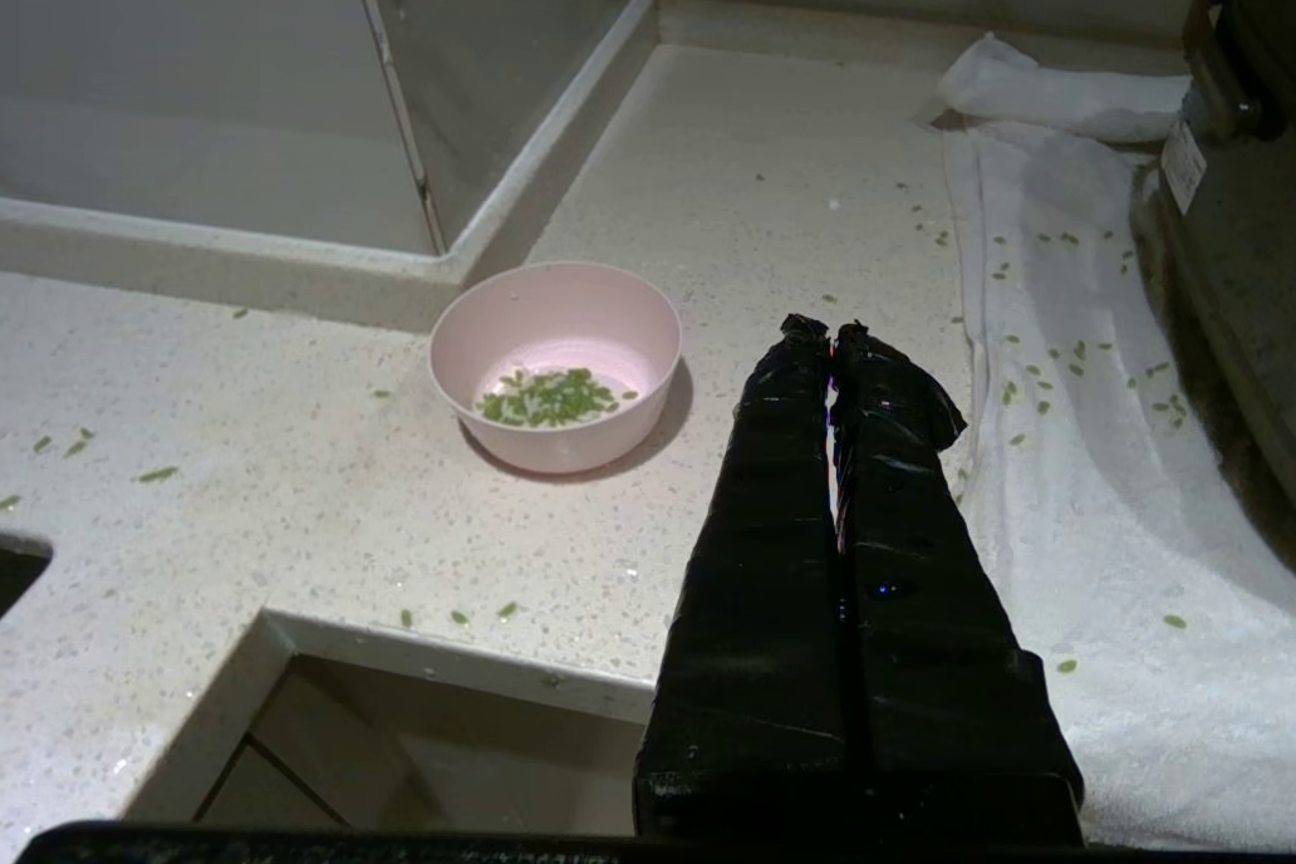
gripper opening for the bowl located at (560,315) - 11.9 cm
